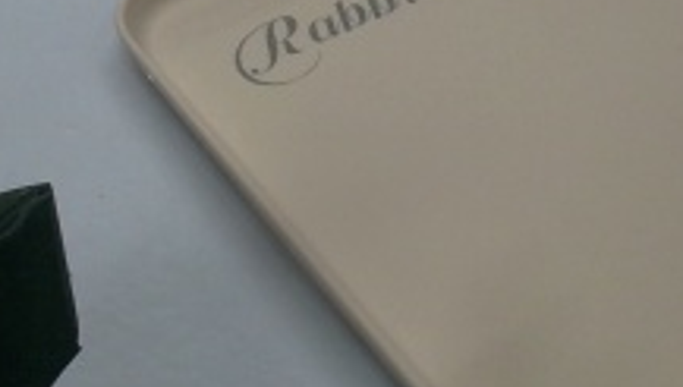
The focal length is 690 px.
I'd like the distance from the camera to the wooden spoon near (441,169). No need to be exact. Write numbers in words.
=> Not in this picture.
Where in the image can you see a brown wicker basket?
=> Not in frame.
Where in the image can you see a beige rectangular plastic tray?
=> (571,209)
